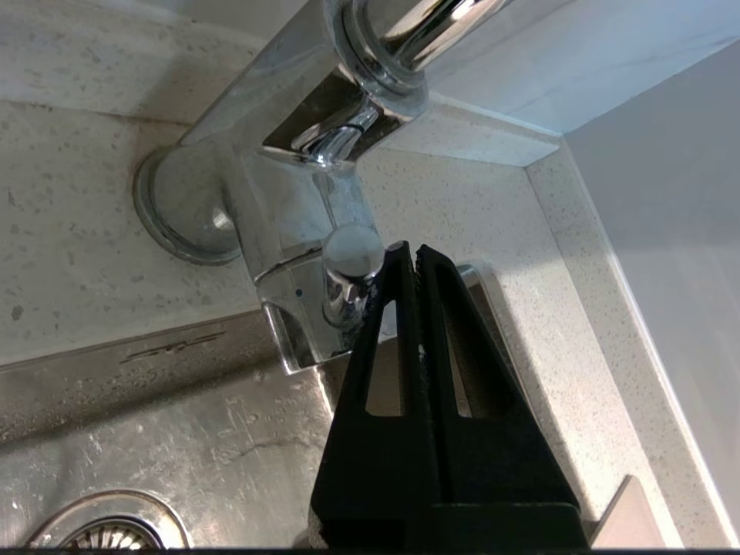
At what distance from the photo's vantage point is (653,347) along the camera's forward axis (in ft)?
1.643

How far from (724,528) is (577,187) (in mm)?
359

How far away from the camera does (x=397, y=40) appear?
0.527 ft

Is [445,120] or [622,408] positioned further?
[622,408]

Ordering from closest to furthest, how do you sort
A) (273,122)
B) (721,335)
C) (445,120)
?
(273,122) < (445,120) < (721,335)

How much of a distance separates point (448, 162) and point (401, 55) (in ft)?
0.861

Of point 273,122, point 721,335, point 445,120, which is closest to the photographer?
point 273,122

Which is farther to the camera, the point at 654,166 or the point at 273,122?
the point at 654,166

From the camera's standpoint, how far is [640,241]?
504 mm

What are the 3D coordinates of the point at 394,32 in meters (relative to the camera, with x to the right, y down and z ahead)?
(0.008, -0.077, 0.159)

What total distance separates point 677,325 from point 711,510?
178 mm

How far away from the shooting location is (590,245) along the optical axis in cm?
52.2

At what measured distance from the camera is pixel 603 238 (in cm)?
51.8

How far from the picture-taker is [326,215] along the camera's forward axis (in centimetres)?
18.2

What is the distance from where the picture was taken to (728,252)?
466mm

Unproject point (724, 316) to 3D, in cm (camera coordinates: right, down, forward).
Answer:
(33.7, 3.7, 47.5)

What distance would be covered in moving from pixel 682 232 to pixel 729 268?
0.052m

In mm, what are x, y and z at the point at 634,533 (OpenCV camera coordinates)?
(215, 208, 402)

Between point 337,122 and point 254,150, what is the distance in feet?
0.108

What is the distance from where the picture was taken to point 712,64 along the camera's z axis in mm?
450

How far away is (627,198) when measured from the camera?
1.660 ft

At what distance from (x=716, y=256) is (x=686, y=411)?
15.6 centimetres
